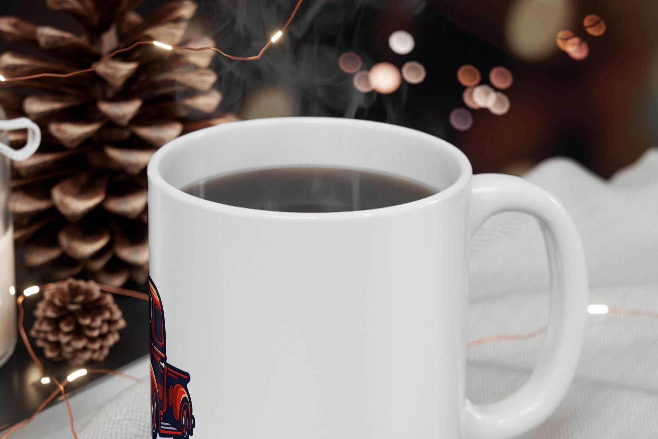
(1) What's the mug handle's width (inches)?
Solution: Approximately 1.5 in
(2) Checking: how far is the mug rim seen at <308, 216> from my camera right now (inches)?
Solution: Approximately 13.6 in
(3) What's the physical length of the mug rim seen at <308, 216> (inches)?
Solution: Approximately 3.2 in
